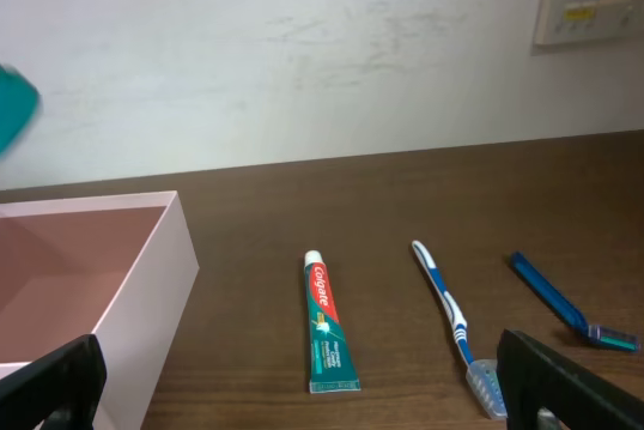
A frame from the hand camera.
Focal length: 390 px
How far is the fingertip position from the blue razor near 606,338? Use millimeters. Answer: 289 mm
How far up or down in the gripper frame must the TCP shift to be aligned with the toothpaste tube near 334,375? Use millimeters. Answer: Down 143 mm
how far should the hand go to the side and up or down to be in front of the toothbrush near 488,389
Use millimeters. Answer: Right 45 mm, down 1 mm
